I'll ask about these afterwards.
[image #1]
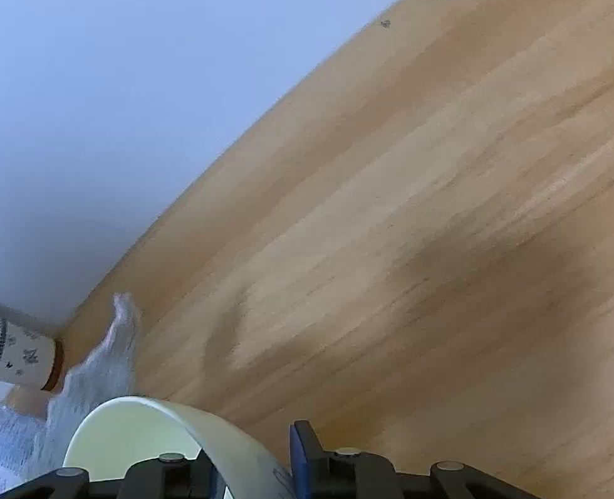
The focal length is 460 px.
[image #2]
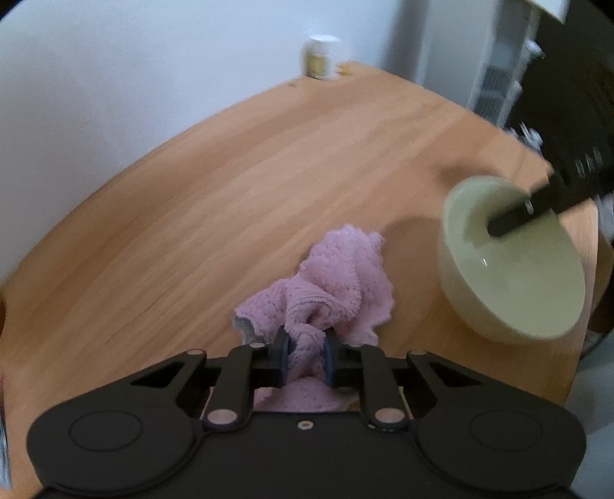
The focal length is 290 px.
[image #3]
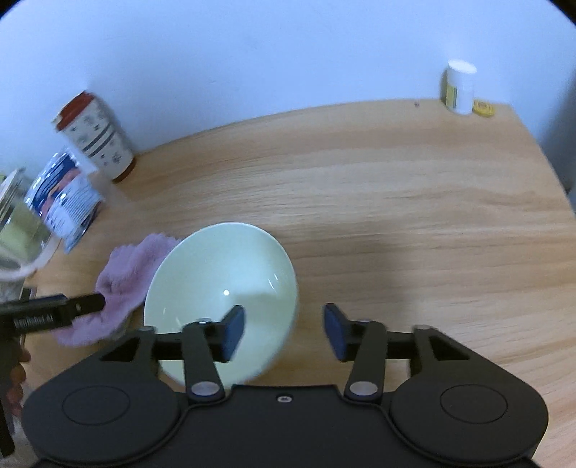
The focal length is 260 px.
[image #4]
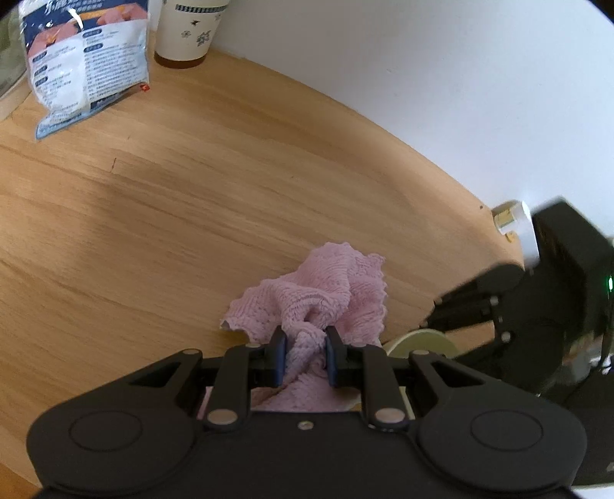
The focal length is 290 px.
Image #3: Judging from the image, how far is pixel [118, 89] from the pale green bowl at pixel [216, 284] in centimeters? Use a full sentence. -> Between pixel [118, 89] and the pale green bowl at pixel [216, 284], the distance is 40.7 cm.
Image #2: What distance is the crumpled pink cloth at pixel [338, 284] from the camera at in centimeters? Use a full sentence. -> The photo places the crumpled pink cloth at pixel [338, 284] at a depth of 15.2 cm.
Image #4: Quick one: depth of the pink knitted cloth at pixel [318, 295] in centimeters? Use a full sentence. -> From the lens, the pink knitted cloth at pixel [318, 295] is about 13.6 cm away.
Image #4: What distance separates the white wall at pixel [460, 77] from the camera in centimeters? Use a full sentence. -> Measured from the camera, the white wall at pixel [460, 77] is 25.9 cm away.
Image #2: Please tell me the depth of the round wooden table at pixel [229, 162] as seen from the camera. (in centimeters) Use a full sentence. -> The round wooden table at pixel [229, 162] lies at roughly 26.4 cm from the camera.
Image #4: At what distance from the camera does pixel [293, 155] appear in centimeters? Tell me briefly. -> The photo places pixel [293, 155] at a depth of 26.9 cm.
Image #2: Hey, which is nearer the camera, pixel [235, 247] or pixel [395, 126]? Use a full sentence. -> Of pixel [235, 247] and pixel [395, 126], the lower depth value goes to pixel [235, 247].
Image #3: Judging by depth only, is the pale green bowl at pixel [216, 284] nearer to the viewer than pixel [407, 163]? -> yes
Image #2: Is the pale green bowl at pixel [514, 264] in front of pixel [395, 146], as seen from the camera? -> yes
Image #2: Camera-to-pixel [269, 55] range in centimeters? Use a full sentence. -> The distance from the camera to pixel [269, 55] comes out to 32.0 cm.
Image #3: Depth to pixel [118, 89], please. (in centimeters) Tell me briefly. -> Measured from the camera, pixel [118, 89] is 33.2 cm away.
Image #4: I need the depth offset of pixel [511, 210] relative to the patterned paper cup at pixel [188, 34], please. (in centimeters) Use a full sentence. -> The camera's distance to pixel [511, 210] is greater than its distance to the patterned paper cup at pixel [188, 34] by 20.7 cm.
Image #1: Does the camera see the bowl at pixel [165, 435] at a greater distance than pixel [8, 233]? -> no
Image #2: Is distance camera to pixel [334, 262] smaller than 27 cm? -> yes
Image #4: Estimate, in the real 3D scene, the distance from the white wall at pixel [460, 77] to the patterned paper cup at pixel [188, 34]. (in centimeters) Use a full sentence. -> The segment joining the white wall at pixel [460, 77] and the patterned paper cup at pixel [188, 34] has a length of 31.3 cm.
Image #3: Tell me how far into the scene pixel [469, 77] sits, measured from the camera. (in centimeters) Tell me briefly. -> Pixel [469, 77] is at a depth of 22.5 cm.
